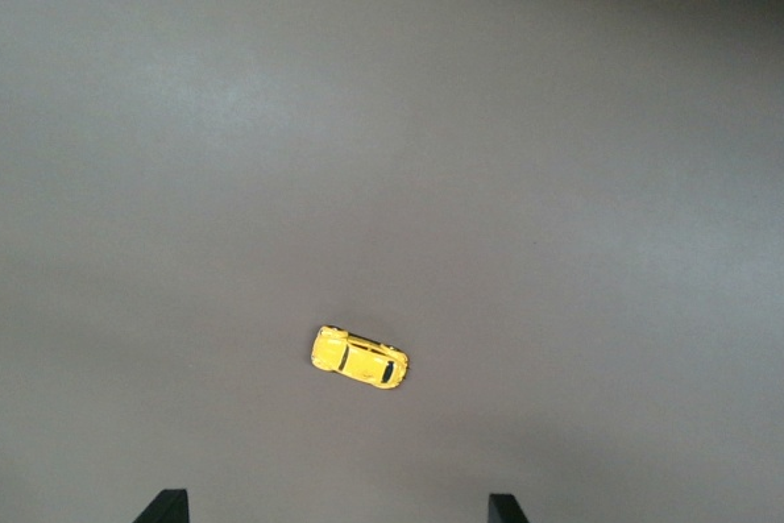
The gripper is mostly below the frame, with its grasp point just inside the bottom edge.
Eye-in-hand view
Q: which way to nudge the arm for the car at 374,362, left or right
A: That's right.
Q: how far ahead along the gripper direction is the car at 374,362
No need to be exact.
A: 15 inches in the pointing direction.
